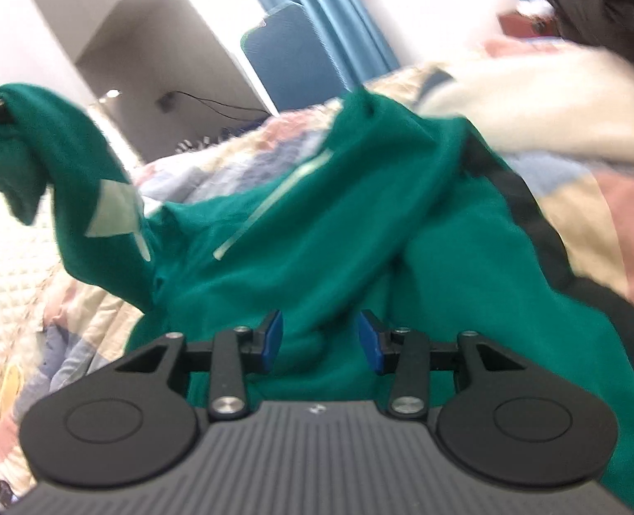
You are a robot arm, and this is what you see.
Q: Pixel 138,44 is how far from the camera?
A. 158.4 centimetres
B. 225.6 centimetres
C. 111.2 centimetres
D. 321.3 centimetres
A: C. 111.2 centimetres
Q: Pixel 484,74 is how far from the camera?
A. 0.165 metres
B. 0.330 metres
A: B. 0.330 metres
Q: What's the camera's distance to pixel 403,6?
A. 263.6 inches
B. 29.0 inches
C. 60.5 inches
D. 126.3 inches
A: C. 60.5 inches
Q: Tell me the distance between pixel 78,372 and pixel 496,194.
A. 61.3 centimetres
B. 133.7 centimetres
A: A. 61.3 centimetres
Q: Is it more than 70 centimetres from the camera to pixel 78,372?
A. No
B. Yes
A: A. No
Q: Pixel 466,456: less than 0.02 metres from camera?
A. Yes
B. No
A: B. No
